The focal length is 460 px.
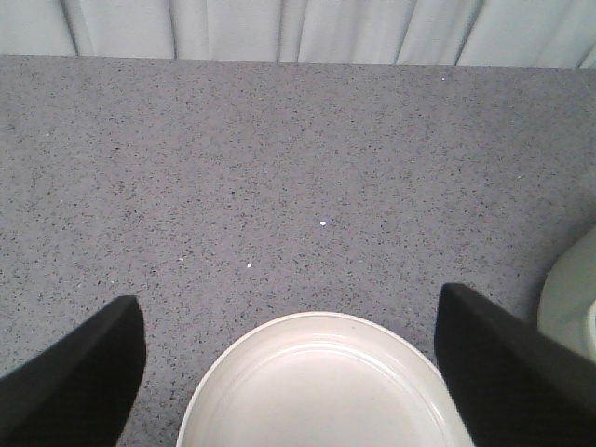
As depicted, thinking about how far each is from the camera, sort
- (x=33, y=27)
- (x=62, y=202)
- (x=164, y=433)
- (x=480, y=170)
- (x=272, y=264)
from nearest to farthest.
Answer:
1. (x=164, y=433)
2. (x=272, y=264)
3. (x=62, y=202)
4. (x=480, y=170)
5. (x=33, y=27)

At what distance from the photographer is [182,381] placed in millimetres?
345

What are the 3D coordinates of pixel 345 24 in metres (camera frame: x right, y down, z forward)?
(0.071, -0.219, 0.564)

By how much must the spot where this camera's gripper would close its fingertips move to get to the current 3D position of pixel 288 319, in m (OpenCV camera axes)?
(0.001, 0.058, 0.229)

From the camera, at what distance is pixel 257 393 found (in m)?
0.333

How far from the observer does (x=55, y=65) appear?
22.08 inches

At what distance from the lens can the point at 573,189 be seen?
1.634ft

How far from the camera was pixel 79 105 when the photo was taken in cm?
52.2

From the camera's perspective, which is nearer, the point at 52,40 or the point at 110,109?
the point at 110,109

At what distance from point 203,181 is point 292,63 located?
0.229 m

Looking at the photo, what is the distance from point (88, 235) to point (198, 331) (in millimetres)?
140

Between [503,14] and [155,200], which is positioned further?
[503,14]

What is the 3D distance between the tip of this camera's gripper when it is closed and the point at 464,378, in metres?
0.044

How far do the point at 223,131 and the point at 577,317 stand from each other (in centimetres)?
37.0

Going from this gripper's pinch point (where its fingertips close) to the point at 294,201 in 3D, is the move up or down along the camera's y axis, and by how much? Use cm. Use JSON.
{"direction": "up", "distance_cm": 3.2}

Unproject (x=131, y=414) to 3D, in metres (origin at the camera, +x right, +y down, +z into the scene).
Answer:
(-0.110, 0.150, 0.329)

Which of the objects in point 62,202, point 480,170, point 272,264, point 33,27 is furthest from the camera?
point 33,27

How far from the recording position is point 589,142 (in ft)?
1.796

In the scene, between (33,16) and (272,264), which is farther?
(33,16)

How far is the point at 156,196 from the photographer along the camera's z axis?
0.451 m

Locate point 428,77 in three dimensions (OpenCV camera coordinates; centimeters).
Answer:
(18.6, -16.6, 60.5)

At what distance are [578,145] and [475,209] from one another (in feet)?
0.604

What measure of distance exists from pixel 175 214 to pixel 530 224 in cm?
35.0

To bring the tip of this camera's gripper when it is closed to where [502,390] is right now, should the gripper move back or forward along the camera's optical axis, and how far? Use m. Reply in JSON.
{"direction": "back", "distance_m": 0.031}

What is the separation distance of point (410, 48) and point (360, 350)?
0.412 m

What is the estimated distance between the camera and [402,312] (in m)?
0.392

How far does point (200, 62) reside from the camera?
1.924ft
